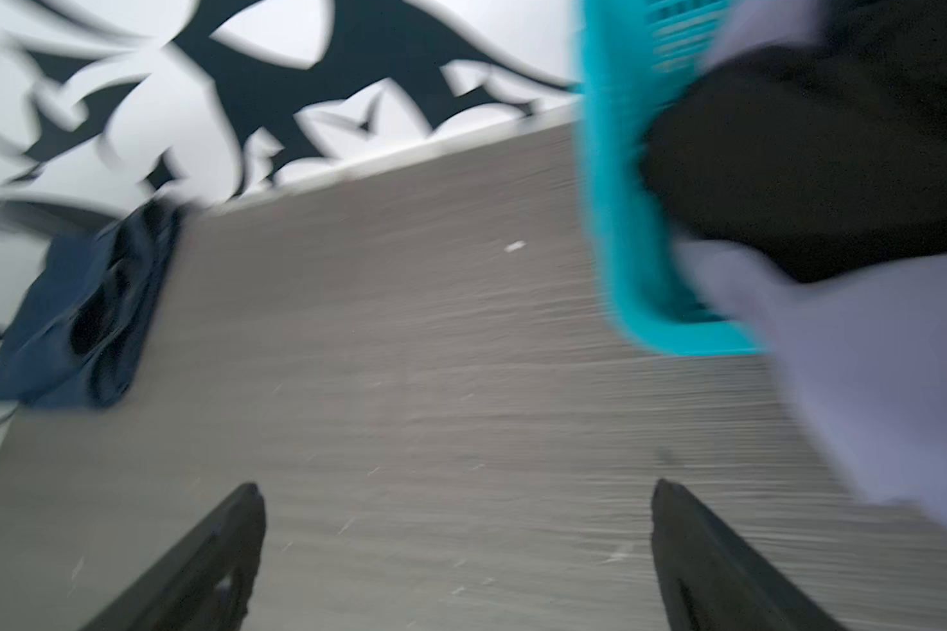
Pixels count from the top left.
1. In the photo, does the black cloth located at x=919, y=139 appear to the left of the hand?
no
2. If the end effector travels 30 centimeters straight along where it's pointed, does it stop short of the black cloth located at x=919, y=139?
no
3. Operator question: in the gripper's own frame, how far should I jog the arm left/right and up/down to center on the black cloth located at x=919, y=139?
21.6 centimeters to the right, 4.2 centimeters up
